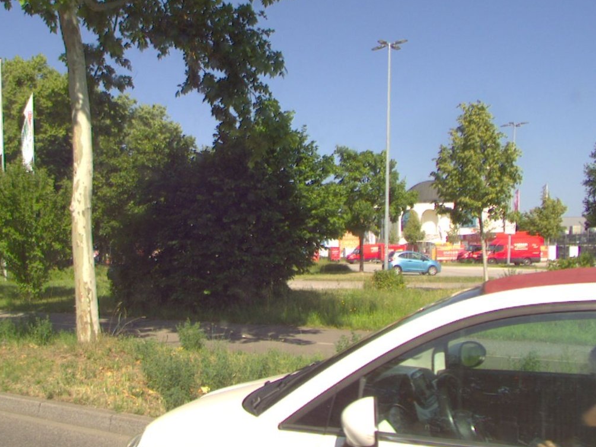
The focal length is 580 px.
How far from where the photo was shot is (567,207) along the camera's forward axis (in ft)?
164

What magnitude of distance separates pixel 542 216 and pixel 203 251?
4150 centimetres

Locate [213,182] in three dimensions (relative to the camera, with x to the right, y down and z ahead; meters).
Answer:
(-2.04, -0.95, 14.02)

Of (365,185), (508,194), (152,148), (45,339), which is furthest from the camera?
(365,185)

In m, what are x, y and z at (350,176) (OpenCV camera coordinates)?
(3.06, -2.67, 36.55)

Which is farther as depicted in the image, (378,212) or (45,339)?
(378,212)

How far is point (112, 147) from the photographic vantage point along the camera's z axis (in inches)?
1039

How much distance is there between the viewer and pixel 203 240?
14.8 meters

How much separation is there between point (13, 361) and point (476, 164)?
16.4m

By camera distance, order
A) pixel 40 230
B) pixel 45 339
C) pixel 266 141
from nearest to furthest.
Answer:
pixel 45 339, pixel 266 141, pixel 40 230

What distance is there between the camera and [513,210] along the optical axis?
67.9ft

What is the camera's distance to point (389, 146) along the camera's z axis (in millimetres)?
33920

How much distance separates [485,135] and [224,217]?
1060 centimetres

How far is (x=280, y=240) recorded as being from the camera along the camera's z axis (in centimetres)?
1569

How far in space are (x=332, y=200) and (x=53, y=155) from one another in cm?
4223

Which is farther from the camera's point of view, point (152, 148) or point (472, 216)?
point (152, 148)

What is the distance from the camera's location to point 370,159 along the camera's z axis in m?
36.7

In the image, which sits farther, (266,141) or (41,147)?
(41,147)

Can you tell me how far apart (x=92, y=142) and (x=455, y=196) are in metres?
15.4

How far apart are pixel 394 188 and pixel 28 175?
861 inches

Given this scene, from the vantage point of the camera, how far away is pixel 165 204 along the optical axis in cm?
1539

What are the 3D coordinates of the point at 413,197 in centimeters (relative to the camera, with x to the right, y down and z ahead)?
(659, -140, 3583)

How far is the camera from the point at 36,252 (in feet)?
64.5
